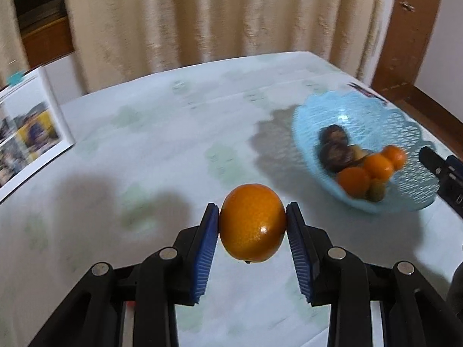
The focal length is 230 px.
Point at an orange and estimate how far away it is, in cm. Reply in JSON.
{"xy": [252, 222], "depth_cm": 10.6}
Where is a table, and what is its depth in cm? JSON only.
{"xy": [178, 134], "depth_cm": 32.9}
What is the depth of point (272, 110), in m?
0.386
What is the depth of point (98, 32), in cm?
46.6
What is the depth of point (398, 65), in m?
1.588
